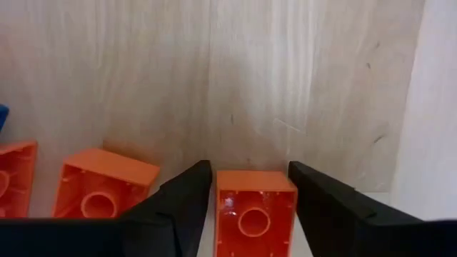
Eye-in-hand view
Sideways distance, fingertips to the orange-red block at (18, 153) in metres? Count right as positive. -> -0.098
Let me know the depth of the orange-red block at (18, 153). [metres] -> 0.095
To line the tool tip up with the orange-red block at (18, 153), do you move up or down in the image? -> up
Find: distance between gripper tips and the small orange block at (255, 200). [metres] -> 0.023
